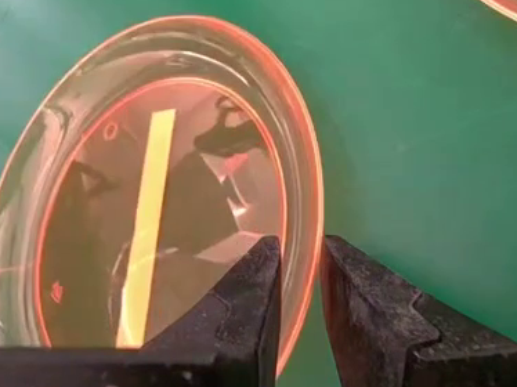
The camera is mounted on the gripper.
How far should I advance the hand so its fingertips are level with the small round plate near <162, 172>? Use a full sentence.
The small round plate near <162, 172> lies ahead of the gripper tips, along the gripper axis, by 60 mm.

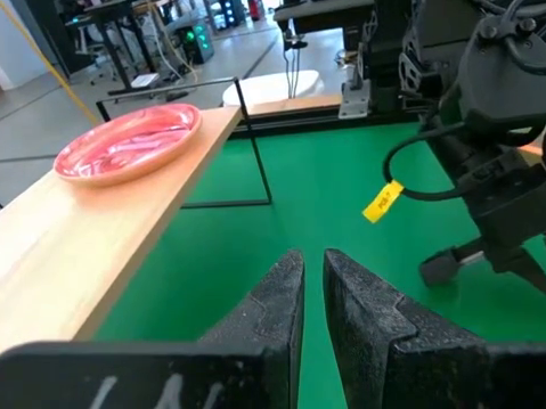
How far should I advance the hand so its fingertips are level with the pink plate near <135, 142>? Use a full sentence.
The pink plate near <135, 142> lies ahead of the gripper tips, along the gripper axis, by 301 mm.

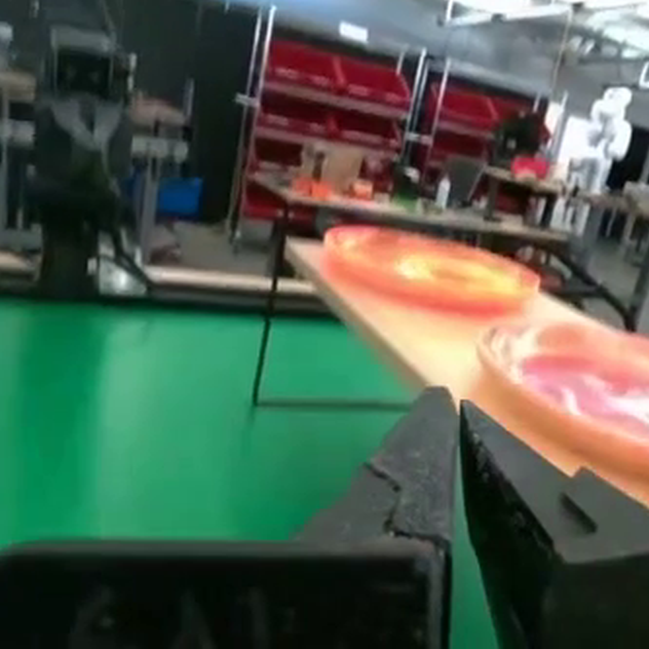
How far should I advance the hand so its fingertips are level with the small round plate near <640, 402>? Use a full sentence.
The small round plate near <640, 402> lies ahead of the gripper tips, along the gripper axis, by 141 mm.

